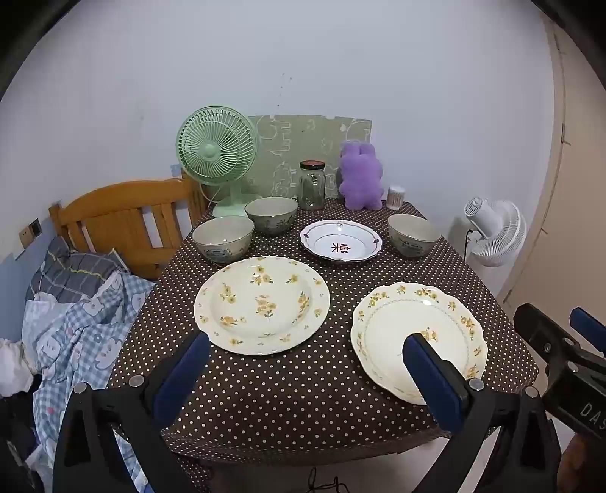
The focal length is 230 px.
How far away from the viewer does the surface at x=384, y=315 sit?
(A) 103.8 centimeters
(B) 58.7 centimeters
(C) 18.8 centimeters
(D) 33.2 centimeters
D
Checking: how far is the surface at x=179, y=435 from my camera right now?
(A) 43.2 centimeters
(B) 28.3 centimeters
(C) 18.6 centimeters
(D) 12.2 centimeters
C
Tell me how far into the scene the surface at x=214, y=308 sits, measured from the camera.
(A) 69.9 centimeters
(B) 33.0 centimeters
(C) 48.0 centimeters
B
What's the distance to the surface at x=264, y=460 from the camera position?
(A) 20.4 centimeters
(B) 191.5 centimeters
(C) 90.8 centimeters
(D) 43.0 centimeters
A
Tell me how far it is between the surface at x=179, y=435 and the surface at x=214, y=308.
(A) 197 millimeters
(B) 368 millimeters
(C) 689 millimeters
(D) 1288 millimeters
A
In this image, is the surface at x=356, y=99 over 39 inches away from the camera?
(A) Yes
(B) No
B
